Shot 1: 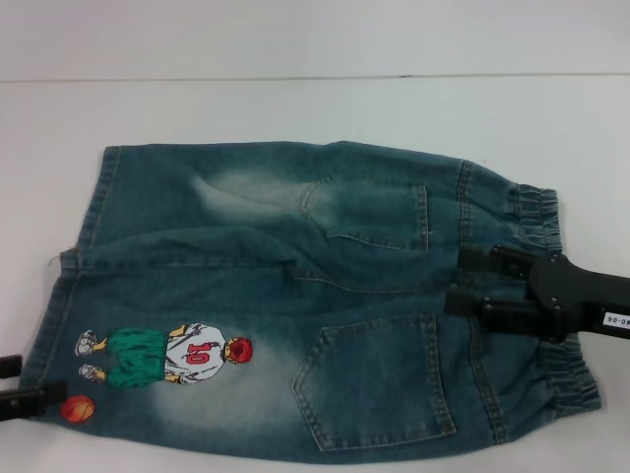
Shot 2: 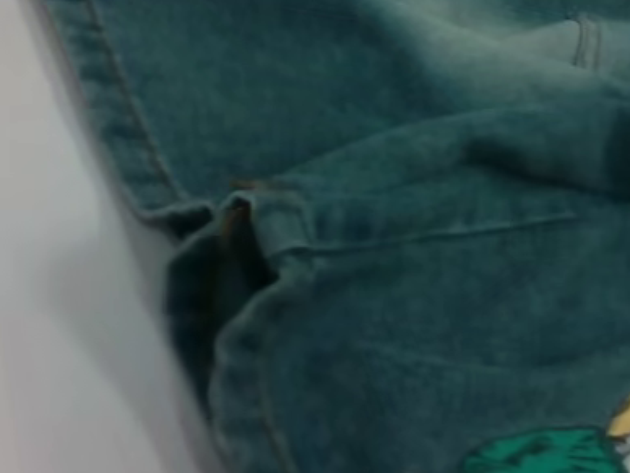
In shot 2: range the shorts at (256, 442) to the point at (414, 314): 2.7 in
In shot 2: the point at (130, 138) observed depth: 11.3 in
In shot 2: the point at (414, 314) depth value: 11.0 in
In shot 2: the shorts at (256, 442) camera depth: 9.1 in
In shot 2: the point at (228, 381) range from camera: 9.3 in
